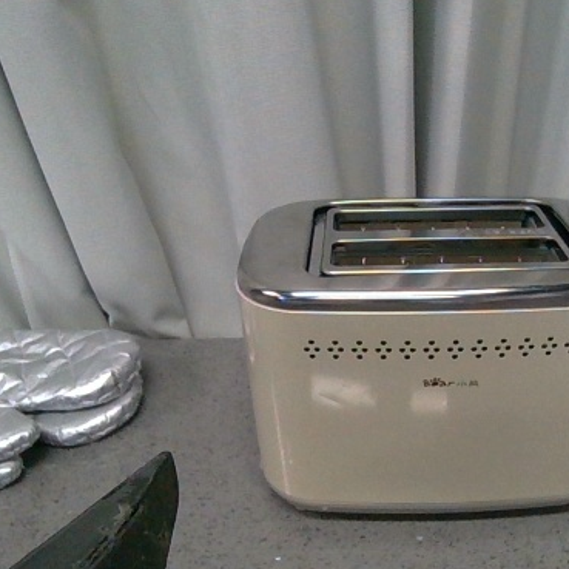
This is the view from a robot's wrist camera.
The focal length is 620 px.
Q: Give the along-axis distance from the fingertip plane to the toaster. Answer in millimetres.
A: Close to 218 millimetres.
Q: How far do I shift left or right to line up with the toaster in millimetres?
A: Roughly 34 millimetres right for the toaster.
